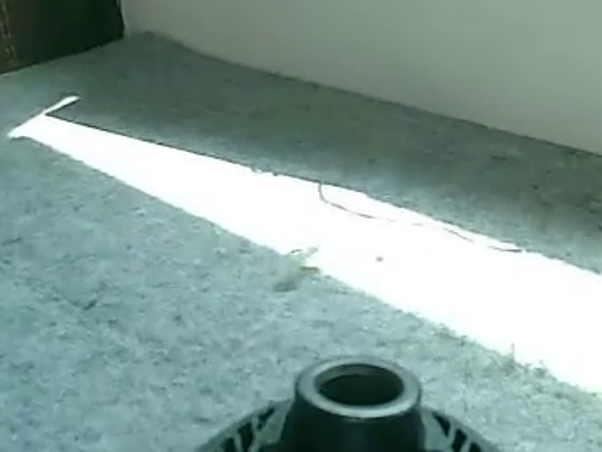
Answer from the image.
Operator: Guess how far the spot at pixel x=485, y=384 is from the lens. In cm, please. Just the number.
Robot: 31.2
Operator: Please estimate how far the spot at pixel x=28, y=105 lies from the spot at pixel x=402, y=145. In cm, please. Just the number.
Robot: 29.5
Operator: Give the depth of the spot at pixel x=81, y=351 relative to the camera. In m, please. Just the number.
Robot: 0.358
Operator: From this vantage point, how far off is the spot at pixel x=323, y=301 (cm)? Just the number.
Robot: 37.4
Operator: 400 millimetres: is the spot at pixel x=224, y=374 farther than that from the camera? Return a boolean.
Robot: false
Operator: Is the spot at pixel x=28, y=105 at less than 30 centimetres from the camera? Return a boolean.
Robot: false
